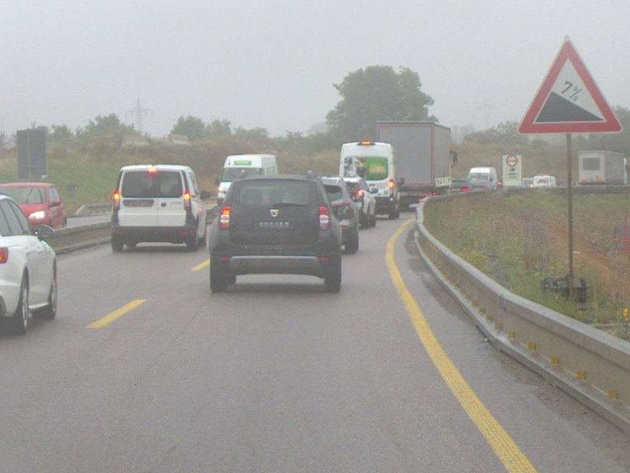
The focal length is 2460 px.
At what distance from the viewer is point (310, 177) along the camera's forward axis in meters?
27.1

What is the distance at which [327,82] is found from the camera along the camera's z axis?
88.7 feet

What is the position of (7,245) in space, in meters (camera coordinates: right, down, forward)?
(-2.86, 0.08, 22.79)

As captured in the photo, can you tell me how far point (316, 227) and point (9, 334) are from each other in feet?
33.7

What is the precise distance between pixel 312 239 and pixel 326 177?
18.0 feet

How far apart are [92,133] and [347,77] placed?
4922 millimetres

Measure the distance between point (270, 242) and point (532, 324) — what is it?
10.9 m

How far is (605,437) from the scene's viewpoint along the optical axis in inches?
569

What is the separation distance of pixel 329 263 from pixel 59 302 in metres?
10.2

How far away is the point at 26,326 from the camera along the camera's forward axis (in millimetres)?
22732

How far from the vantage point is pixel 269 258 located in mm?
32633

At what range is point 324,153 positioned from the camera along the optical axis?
2714cm

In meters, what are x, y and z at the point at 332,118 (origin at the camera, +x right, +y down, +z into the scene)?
(0.19, -1.29, 27.06)

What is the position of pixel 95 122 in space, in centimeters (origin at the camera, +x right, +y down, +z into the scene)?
(-205, -105, 2284)

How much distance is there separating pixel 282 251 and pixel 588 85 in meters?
7.02

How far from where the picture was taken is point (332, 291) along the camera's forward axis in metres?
32.7

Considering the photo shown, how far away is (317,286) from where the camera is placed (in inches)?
1064

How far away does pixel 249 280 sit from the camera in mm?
33233
